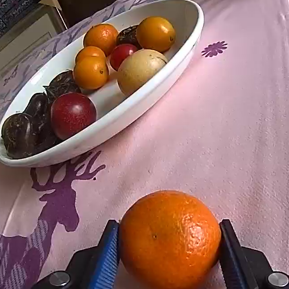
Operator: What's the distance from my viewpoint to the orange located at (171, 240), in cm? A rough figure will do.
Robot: 10 cm
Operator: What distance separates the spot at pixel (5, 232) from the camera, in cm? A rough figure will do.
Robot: 22 cm
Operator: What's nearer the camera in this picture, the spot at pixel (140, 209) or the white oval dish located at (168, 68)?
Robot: the spot at pixel (140, 209)
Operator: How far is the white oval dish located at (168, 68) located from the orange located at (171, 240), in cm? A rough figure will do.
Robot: 12 cm
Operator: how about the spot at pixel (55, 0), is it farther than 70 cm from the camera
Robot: yes
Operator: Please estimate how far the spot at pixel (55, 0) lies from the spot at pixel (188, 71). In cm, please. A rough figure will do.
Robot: 113 cm
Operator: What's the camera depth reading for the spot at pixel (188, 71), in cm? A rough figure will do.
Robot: 23 cm
